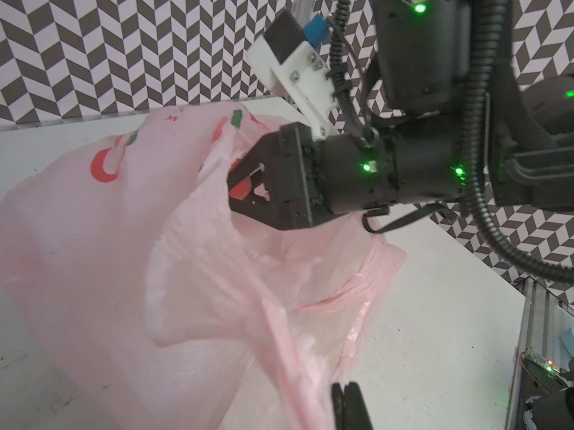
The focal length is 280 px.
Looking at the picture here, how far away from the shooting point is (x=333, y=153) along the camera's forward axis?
0.20 m

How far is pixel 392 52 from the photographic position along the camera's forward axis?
13.8 centimetres

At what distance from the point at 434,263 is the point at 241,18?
560mm

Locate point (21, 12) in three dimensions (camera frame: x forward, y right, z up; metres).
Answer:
(0.397, -0.296, 0.214)

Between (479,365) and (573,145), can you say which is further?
(479,365)

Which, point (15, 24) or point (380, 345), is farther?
point (15, 24)

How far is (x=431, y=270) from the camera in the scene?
0.44 meters

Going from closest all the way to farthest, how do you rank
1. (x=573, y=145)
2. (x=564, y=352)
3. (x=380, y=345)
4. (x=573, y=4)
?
(x=573, y=145)
(x=380, y=345)
(x=573, y=4)
(x=564, y=352)

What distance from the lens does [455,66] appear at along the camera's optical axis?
0.13m

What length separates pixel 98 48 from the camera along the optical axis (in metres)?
0.46

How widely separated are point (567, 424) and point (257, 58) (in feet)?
1.54

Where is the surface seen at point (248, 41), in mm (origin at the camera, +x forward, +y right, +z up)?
(610, -68, 326)

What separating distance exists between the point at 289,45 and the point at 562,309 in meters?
0.66

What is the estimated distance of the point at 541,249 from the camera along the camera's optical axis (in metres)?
0.48

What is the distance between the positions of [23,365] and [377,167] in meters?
0.31

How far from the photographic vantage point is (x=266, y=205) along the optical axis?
21.5cm

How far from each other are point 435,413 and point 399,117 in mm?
313

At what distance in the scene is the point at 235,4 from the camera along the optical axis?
55.2 centimetres

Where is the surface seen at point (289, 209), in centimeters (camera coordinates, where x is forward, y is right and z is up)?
(20.3, 0.4, 0.3)

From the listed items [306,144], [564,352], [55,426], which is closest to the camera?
[306,144]

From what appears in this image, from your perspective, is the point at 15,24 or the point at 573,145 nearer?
the point at 573,145

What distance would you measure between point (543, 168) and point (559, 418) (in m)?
0.32

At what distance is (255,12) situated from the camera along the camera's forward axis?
583mm
